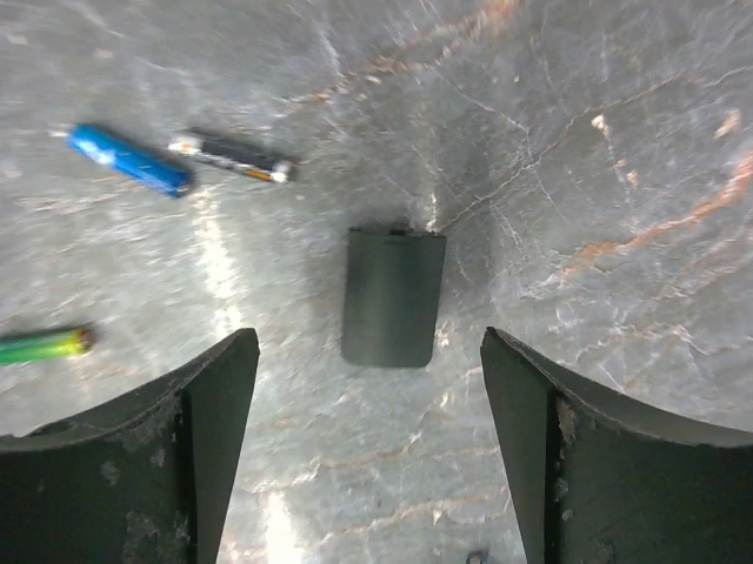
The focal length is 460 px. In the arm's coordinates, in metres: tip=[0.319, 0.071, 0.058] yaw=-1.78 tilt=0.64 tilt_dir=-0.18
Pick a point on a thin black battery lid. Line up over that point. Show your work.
Thin black battery lid: pixel (393, 284)
Where the gripper would land: (370, 306)
Error right in the picture ≈ 0.010 m
Error up in the picture ≈ 0.008 m
Picture right, in the arm's axes = (cos(yaw), sin(yaw)) = (cos(-1.78), sin(-1.78)) = (-0.208, -0.978)
Picture up, in the arm's axes = (-sin(yaw), cos(yaw)) = (0.978, -0.208)
Move = error right × picture right + error up × picture up = 0.010 × (-0.208, -0.978) + 0.008 × (0.978, -0.208) = (0.006, -0.011) m
Target = tip + move = (0.319, 0.071) + (0.006, -0.011) = (0.325, 0.060) m
Distance to move = √(0.006² + (-0.011)²) = 0.013 m
Lined up before the move (within 0.02 m)? 0.013 < 0.02, so yes
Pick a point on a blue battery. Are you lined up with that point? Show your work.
Blue battery: pixel (106, 149)
Where the gripper would land: (370, 306)
Error right in the picture ≈ -0.095 m
Error up in the picture ≈ 0.061 m
Picture right, in the arm's axes = (cos(yaw), sin(yaw)) = (cos(-1.78), sin(-1.78)) = (-0.208, -0.978)
Picture up, in the arm's axes = (-sin(yaw), cos(yaw)) = (0.978, -0.208)
Move = error right × picture right + error up × picture up = -0.095 × (-0.208, -0.978) + 0.061 × (0.978, -0.208) = (0.079, 0.080) m
Target = tip + move = (0.319, 0.071) + (0.079, 0.080) = (0.398, 0.151) m
Distance to move = √(0.079² + 0.080²) = 0.112 m
Lined up (within 0.02 m)? 0.112 ≥ 0.02, so no
